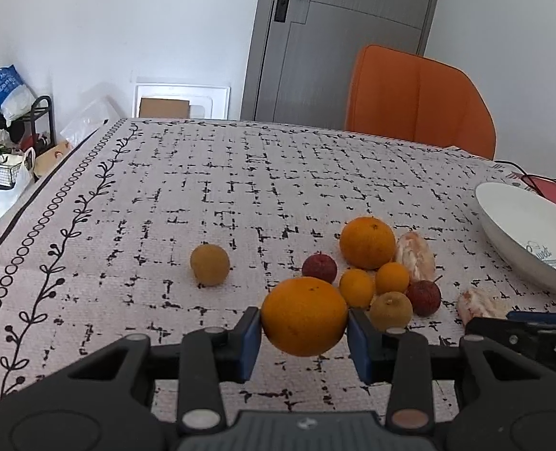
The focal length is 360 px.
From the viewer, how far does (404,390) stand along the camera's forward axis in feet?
0.221

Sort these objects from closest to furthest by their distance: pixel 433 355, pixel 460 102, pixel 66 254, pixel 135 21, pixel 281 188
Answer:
pixel 433 355
pixel 66 254
pixel 281 188
pixel 460 102
pixel 135 21

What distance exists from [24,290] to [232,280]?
0.474ft

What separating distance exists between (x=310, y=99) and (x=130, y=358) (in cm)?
175.0

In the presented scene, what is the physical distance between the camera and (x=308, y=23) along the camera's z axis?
147.5 centimetres

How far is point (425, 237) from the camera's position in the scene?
31.4 centimetres

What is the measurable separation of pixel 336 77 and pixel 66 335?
1723 mm

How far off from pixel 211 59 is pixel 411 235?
1.541 meters

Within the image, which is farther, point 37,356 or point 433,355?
point 37,356

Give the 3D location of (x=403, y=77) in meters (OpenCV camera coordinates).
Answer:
(0.305, -0.369, 0.788)

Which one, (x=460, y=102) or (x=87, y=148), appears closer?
(x=87, y=148)

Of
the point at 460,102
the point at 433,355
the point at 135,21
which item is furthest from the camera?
the point at 135,21

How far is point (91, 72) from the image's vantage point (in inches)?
57.30

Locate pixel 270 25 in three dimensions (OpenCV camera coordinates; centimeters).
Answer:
(-5.1, -92.4, 146.3)

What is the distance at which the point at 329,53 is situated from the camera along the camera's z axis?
5.156 ft

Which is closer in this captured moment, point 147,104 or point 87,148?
point 87,148

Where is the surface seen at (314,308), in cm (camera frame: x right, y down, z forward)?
(1.4, 3.2, 13.5)

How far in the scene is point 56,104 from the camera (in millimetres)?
1490

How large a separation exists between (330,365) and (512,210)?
32.6 centimetres

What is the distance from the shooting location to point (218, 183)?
0.340 metres

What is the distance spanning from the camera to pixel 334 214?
0.317 metres

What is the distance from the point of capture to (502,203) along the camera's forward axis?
1.195 feet

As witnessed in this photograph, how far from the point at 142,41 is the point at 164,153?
1.394 m
